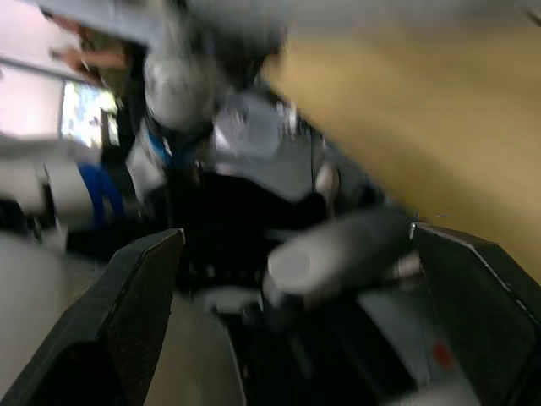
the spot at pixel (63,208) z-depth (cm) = 28.4
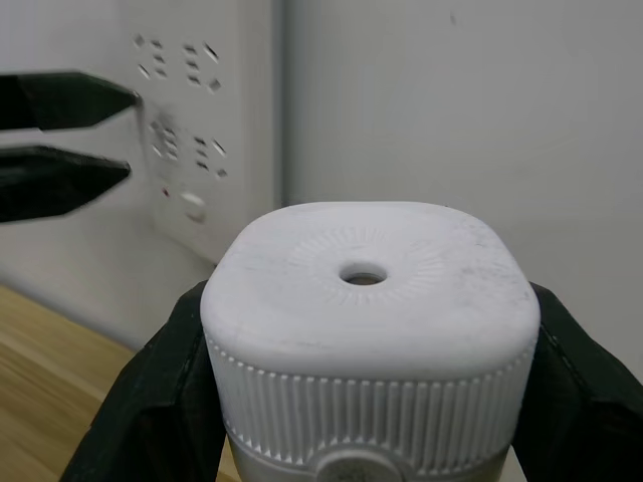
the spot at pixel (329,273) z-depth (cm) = 6.9
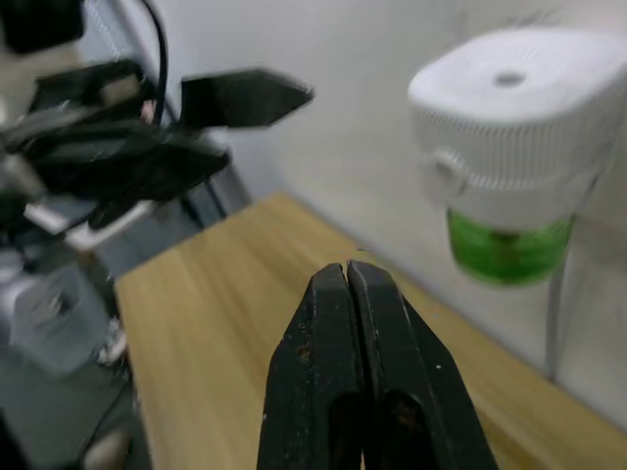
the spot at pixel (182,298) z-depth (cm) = 56.7
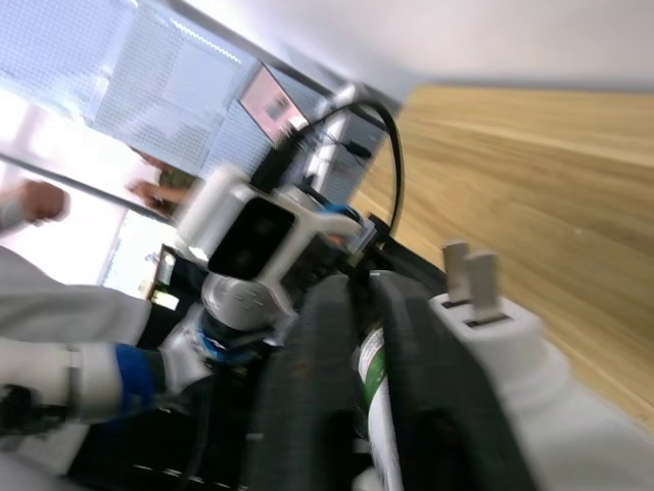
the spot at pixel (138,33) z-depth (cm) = 114.9
